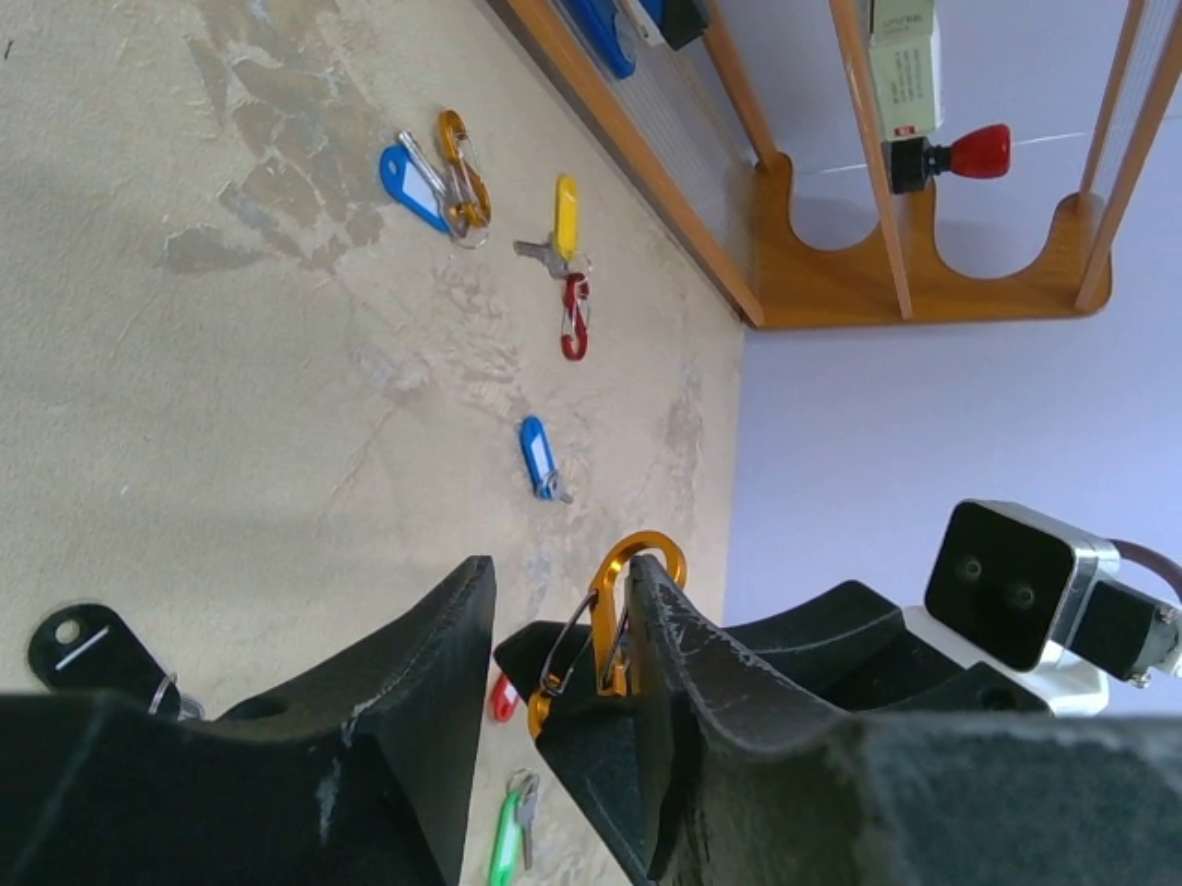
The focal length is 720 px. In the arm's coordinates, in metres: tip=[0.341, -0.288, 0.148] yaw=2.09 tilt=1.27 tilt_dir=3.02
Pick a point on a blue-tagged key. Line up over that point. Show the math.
Blue-tagged key: pixel (536, 447)
Where the gripper would land: (158, 539)
Offset right in the picture ≈ 0.197 m
Offset up in the picture ≈ 0.035 m
Picture right, in the arm's axes = (cos(yaw), sin(yaw)) = (cos(2.09), sin(2.09)) = (-0.496, 0.868)
Picture up, in the arm's axes = (-sin(yaw), cos(yaw)) = (-0.868, -0.496)
Move = offset right × picture right + offset up × picture up = 0.197 × (-0.496, 0.868) + 0.035 × (-0.868, -0.496) = (-0.128, 0.154) m
New position = tip + move = (0.341, -0.288) + (-0.128, 0.154) = (0.213, -0.134) m
Distance to move = √((-0.128)² + 0.154²) = 0.200 m
Lined up before the move (within 0.02 m)? 0.200 ≥ 0.02, so no
